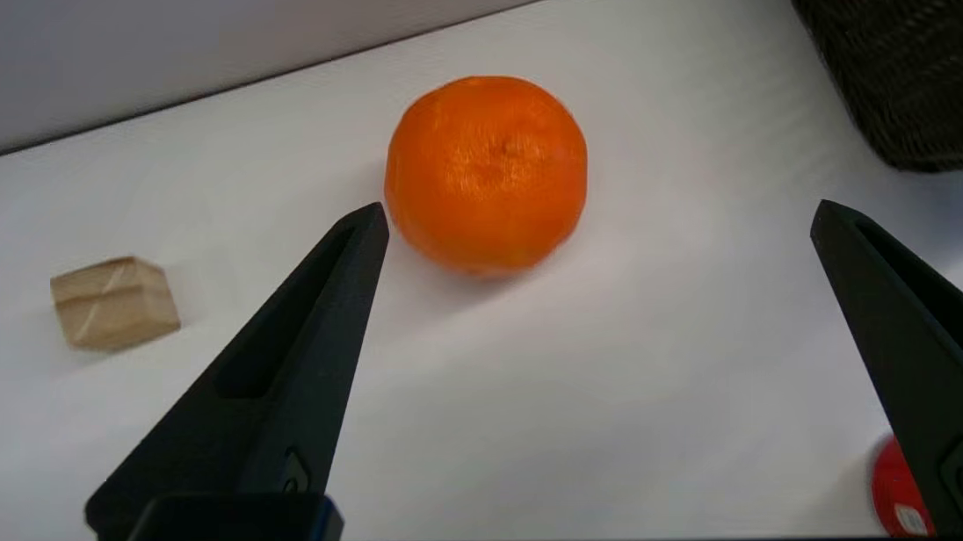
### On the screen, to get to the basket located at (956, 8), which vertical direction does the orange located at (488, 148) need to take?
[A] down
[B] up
[B] up

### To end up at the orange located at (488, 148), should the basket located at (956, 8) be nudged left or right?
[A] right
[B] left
[B] left

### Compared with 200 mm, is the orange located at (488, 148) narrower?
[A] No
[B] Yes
[B] Yes

